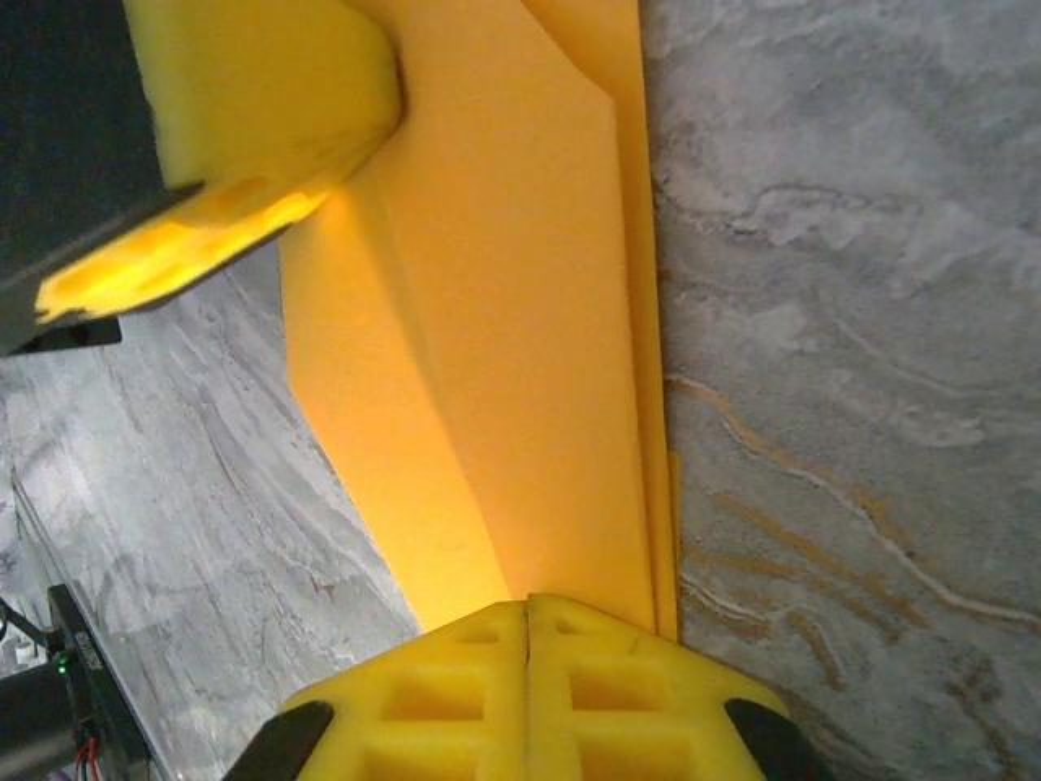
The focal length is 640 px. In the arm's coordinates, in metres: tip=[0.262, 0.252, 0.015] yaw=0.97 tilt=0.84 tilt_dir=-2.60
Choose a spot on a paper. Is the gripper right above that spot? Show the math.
Paper: at (521, 358)
Spot straight below the gripper: (548, 622)
Offset right in the image ≈ 0.000 m
Offset up in the image ≈ 0.040 m
Image right, in the arm's axes = (cos(yaw), sin(yaw)) = (cos(0.97), sin(0.97)) = (0.565, 0.825)
Image up, in the arm's axes = (-sin(yaw), cos(yaw)) = (-0.825, 0.565)
Move = offset right × image right + offset up × image up = 0.000 × (0.565, 0.825) + 0.040 × (-0.825, 0.565) = (-0.033, 0.023) m
Goal = tip + move = (0.262, 0.252) + (-0.033, 0.023) = (0.229, 0.275) m
Distance to move = √((-0.033)² + 0.023²) = 0.040 m
Lined up (within 0.02 m)? 0.040 ≥ 0.02, so no
